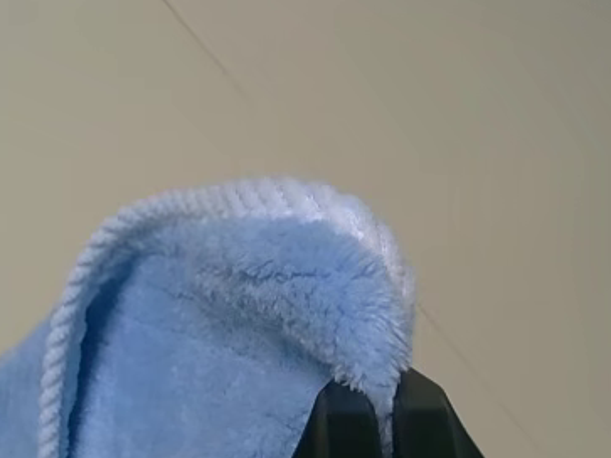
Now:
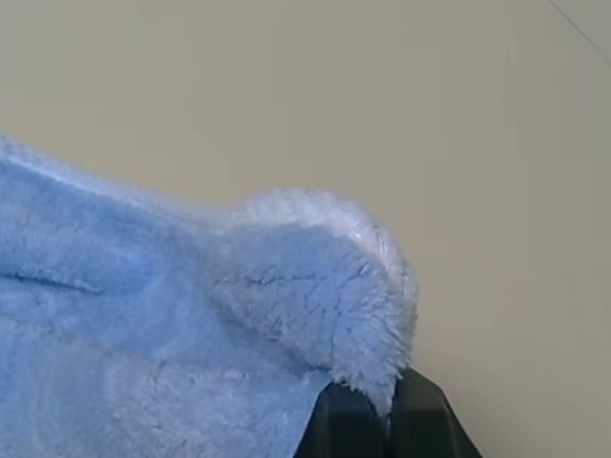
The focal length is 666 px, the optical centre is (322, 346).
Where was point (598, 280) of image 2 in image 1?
out of view
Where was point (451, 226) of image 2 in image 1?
out of view
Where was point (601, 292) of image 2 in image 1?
out of view
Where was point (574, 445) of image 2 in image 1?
out of view
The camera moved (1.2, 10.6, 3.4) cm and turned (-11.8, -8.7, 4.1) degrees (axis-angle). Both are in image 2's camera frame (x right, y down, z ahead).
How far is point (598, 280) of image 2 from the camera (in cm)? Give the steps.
In image 1: out of view, so can't triangulate
Depth ≈ 33.3 cm
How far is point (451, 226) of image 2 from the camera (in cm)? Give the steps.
In image 1: out of view, so can't triangulate
Depth ≈ 32.7 cm
